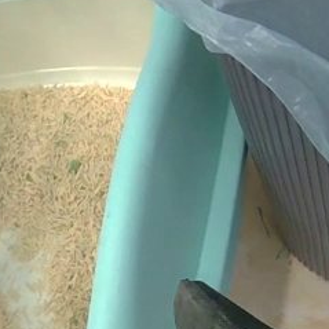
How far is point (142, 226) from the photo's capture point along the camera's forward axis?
0.265m

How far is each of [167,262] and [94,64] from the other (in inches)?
10.69

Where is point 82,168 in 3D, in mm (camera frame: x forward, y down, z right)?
(463, 3, -66)

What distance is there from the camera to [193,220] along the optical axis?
1.004 feet

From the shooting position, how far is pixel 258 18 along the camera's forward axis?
0.165 m

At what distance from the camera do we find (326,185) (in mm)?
279

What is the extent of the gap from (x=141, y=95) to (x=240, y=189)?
80 mm

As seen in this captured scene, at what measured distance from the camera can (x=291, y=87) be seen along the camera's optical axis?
0.175m

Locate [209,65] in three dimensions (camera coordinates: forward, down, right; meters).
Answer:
(0.319, -0.051, 0.022)

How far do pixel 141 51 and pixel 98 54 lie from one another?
41 mm

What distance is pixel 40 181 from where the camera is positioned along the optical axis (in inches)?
18.31

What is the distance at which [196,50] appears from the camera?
309 millimetres

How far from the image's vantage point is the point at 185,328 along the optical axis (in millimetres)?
143

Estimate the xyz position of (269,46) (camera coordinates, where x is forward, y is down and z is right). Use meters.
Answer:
(0.167, -0.031, 0.027)

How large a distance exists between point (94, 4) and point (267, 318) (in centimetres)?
26.0

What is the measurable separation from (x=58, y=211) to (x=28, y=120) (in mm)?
102

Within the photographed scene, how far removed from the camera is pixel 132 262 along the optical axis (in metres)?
0.260
